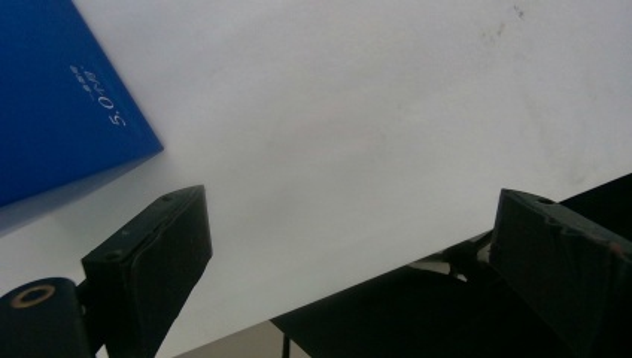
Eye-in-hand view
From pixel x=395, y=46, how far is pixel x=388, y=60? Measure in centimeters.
0.8 centimetres
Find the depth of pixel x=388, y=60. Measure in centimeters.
19.2 centimetres
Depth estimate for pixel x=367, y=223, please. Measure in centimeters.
21.9 centimetres
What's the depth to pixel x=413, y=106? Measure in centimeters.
19.9 centimetres
